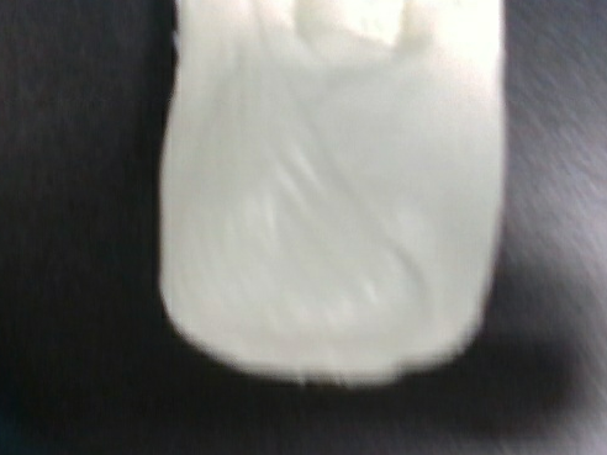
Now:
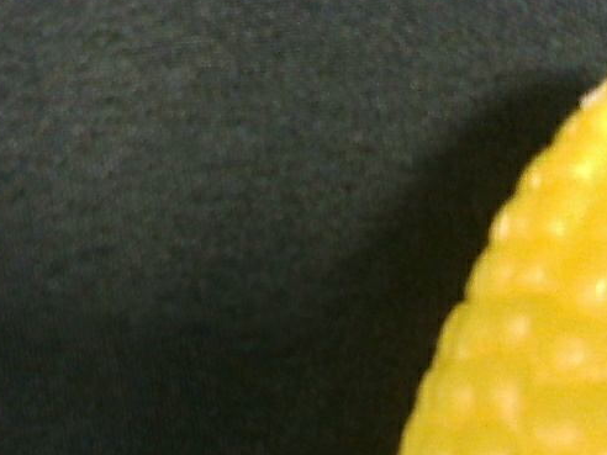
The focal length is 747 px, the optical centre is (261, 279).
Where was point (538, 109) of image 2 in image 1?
out of view
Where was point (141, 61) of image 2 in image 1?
out of view
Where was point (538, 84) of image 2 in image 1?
out of view
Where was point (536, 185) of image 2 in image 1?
out of view
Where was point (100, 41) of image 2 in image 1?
out of view
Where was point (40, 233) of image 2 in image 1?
out of view
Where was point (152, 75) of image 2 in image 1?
out of view
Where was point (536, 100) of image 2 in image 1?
out of view
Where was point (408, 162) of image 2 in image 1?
out of view
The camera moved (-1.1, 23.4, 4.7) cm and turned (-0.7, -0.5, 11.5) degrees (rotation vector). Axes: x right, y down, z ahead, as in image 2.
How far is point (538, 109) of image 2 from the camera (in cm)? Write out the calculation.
In image 1: out of view, so can't triangulate
Estimated depth ≈ 7.5 cm
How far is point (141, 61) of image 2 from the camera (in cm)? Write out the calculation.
In image 1: out of view, so can't triangulate
Estimated depth ≈ 7.5 cm
